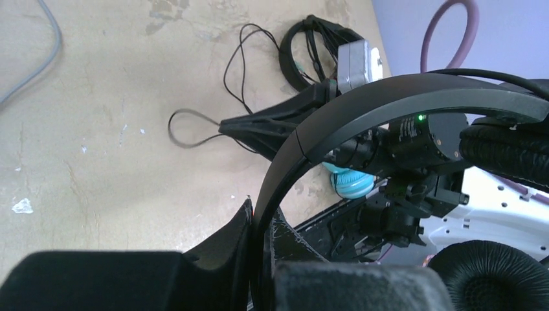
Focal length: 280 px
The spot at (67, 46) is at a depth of 33.9cm.
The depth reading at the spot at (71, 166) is 33.2cm.
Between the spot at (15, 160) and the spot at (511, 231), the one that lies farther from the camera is the spot at (511, 231).
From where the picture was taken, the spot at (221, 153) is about 44.3cm away.
